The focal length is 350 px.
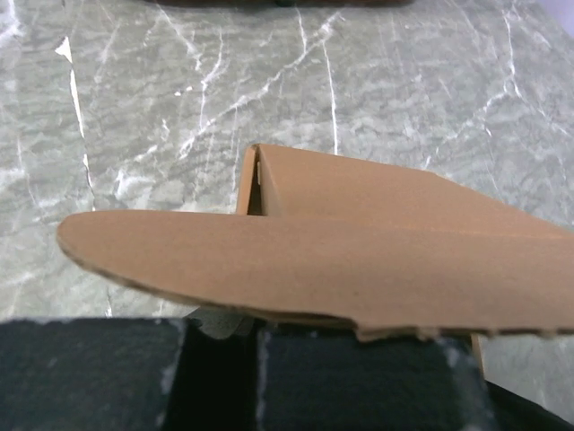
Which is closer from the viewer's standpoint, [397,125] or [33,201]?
[33,201]

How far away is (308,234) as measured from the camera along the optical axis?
0.242ft

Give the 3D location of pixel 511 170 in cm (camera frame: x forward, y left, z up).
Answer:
(31.0, -20.1, 4.2)

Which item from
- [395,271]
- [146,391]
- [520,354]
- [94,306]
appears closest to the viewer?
[146,391]

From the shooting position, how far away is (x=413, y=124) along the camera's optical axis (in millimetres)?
309

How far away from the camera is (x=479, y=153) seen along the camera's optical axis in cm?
31.0

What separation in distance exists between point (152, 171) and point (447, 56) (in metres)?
0.332

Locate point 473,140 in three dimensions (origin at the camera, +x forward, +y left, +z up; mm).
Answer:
(317, -171, 70)

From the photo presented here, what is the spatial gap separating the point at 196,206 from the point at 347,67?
203 mm

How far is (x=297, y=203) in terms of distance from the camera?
4.05 inches

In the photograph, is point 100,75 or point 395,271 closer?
point 395,271

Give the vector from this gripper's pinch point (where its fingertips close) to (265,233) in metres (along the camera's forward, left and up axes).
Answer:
(-0.078, -0.002, 0.015)

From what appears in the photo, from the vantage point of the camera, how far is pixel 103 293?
7.38 inches

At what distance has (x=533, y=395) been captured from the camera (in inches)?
8.40

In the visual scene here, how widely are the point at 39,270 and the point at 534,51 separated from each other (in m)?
0.548

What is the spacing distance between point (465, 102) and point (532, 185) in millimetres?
100

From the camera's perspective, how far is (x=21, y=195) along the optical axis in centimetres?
20.2

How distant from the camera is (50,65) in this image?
25.2 centimetres

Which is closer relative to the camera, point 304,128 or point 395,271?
point 395,271

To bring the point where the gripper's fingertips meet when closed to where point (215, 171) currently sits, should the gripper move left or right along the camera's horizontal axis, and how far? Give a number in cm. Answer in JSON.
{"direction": "left", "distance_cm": 4.2}

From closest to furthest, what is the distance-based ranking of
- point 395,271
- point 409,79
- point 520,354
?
1. point 395,271
2. point 520,354
3. point 409,79

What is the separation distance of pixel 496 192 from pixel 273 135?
0.193 meters

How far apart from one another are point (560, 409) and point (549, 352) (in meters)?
0.033

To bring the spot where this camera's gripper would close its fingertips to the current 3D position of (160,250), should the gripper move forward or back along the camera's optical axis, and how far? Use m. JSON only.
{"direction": "back", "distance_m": 0.090}

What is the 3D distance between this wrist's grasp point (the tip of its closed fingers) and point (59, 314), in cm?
11.8

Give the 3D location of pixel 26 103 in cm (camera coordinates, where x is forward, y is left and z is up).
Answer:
(23.2, 17.3, 7.6)

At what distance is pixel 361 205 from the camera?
10.9 cm
